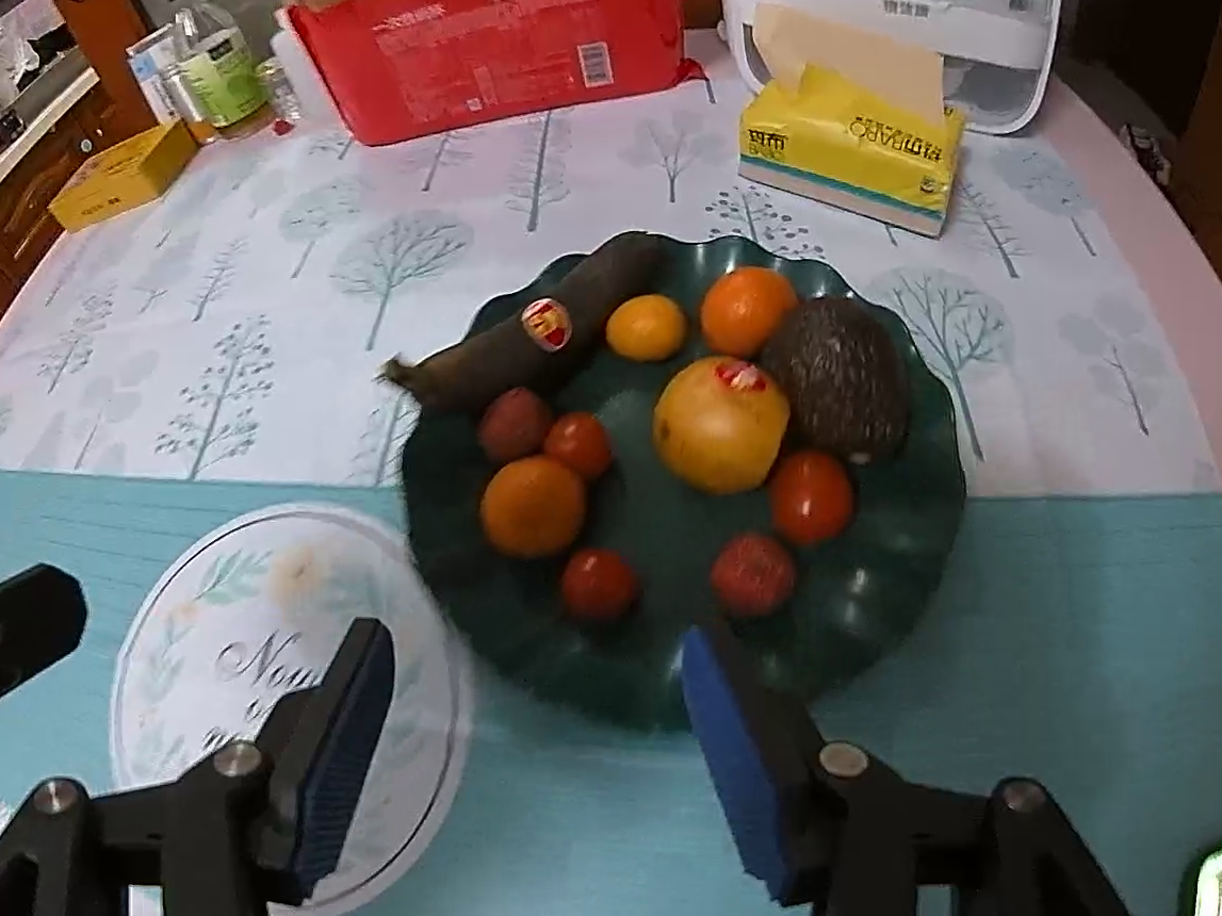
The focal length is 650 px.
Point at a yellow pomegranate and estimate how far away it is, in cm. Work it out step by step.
Position in the image: (721, 419)
Edge pixels: (689, 484), (749, 364)
Apparent span = sqrt((749 - 689)^2 + (484 - 364)^2) = 134 px
Actual span: about 5.0 cm
Distance = focal length * actual span / apparent span = 650 * 5.0 / 134 = 24.3 cm
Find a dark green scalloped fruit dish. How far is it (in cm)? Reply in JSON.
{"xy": [868, 583], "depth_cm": 21.6}
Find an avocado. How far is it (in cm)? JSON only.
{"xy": [840, 371], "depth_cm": 22.8}
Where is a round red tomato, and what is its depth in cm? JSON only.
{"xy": [810, 481], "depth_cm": 23.0}
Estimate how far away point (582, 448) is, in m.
0.265
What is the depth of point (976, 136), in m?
0.365
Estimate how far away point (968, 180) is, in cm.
34.2
